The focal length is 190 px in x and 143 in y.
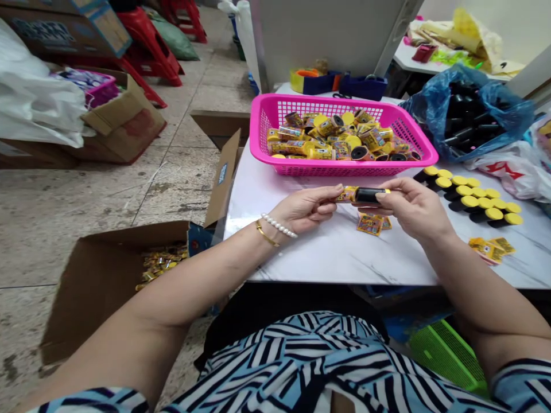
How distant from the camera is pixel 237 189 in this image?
15.00 inches

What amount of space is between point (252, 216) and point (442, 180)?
401 millimetres

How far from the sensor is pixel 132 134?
50.30 inches

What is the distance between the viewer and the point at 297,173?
0.365 metres

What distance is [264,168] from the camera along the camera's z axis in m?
0.409

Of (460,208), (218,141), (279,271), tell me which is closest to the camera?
(279,271)

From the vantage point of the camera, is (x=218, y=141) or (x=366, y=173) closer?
(x=366, y=173)

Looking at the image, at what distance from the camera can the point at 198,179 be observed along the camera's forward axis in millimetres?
1299

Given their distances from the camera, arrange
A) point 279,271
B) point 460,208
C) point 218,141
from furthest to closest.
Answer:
1. point 218,141
2. point 460,208
3. point 279,271

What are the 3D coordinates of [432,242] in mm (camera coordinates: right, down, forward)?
(200, 63, 201)

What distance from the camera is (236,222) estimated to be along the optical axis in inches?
13.58

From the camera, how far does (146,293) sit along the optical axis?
0.260m

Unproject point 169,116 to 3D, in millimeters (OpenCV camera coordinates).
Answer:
(-781, -917, 1637)

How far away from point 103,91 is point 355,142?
4.619 feet

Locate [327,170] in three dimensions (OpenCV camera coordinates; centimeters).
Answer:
(10.2, -9.3, 34.7)

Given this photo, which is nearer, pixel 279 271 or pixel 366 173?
pixel 279 271

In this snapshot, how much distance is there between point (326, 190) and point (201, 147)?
143.4cm

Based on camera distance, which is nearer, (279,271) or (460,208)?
(279,271)

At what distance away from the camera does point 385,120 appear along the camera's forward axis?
16.07 inches

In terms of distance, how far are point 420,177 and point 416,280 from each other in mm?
298

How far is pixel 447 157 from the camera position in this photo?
13.91 inches

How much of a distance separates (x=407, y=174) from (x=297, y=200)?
0.335 meters

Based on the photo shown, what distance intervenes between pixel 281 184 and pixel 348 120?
24.6cm
